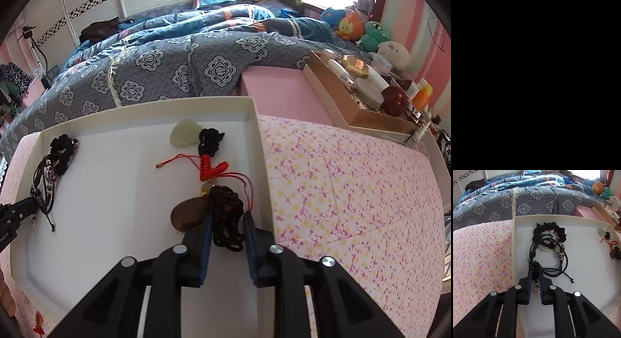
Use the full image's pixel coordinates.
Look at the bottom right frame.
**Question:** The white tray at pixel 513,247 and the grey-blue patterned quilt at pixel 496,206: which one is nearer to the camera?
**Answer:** white tray

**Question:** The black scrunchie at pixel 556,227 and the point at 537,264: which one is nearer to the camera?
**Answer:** point at 537,264

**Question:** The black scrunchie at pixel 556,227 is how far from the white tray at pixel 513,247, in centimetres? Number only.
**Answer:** 9.5

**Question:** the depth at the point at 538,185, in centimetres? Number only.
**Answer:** 68.1

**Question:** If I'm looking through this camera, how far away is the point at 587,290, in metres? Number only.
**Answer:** 0.124

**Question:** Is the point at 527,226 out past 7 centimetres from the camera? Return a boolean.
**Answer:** true

